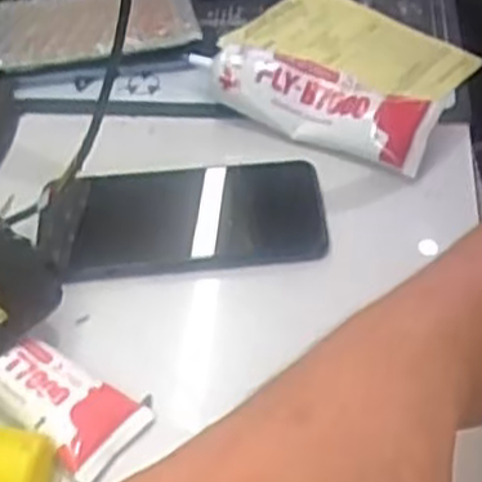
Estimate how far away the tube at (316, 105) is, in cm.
56.5
